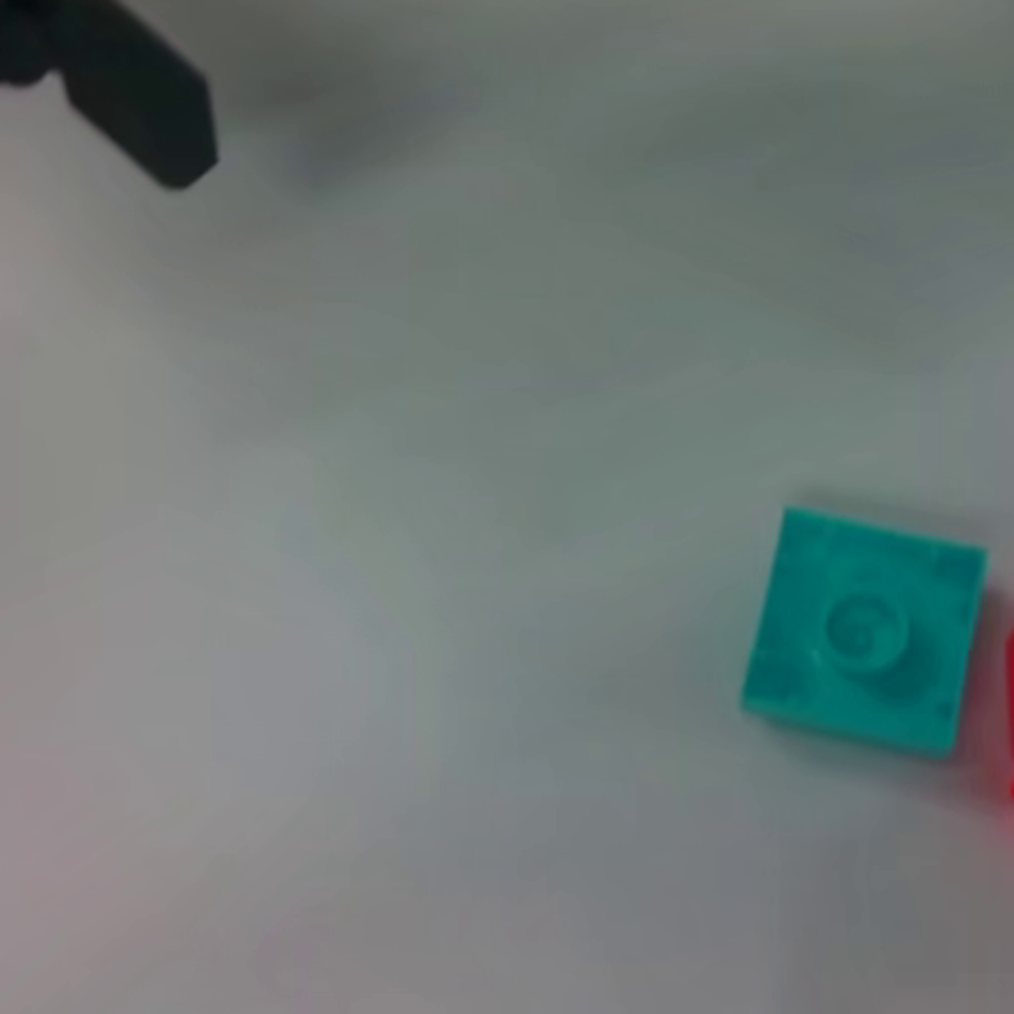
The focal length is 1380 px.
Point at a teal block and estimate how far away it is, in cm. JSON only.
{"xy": [864, 643], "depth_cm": 21.7}
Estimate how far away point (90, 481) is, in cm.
24.3
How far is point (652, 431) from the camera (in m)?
0.238
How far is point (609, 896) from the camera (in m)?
0.212
